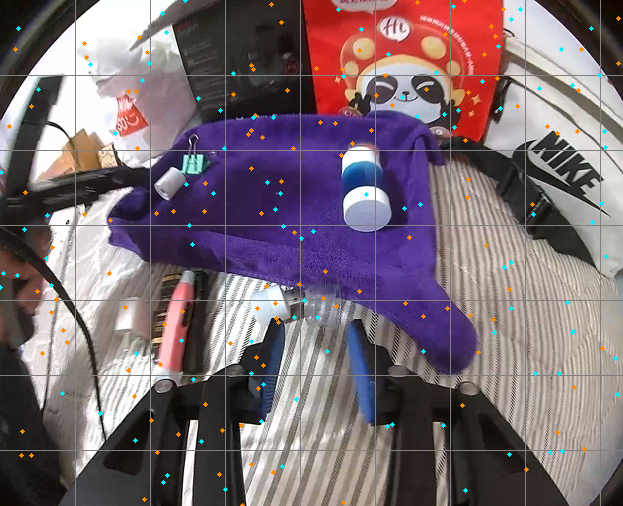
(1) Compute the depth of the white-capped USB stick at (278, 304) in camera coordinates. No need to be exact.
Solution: About 14 cm from the camera.
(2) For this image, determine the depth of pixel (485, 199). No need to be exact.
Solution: 20 cm from the camera.
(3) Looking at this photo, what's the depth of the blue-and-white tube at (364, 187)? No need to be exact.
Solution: Close to 16 cm.
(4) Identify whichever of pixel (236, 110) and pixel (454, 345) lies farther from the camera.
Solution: Pixel (236, 110), it's more distant.
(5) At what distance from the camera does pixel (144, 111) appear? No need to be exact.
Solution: 25 cm, roughly.
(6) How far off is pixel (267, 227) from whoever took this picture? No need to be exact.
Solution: Roughly 20 cm.
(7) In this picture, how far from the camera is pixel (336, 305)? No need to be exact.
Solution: It's about 14 cm away.
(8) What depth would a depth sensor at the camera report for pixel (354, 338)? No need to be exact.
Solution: Its depth is about 11 cm.
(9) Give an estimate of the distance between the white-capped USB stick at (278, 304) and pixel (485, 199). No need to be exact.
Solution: Approximately 23 cm.
